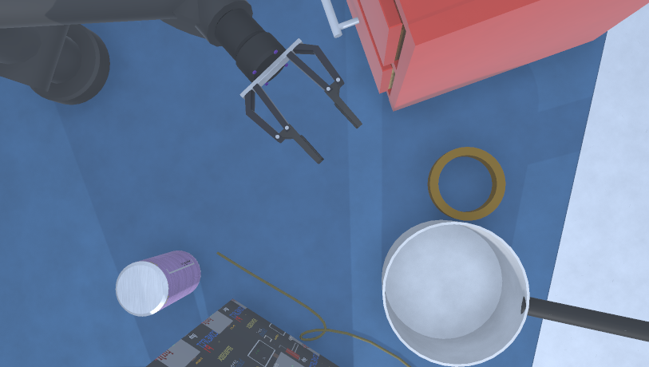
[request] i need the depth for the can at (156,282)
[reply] roughly 0.567 metres
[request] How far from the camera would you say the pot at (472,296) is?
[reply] roughly 0.651 metres
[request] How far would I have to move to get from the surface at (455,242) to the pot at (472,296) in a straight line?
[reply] roughly 0.076 metres
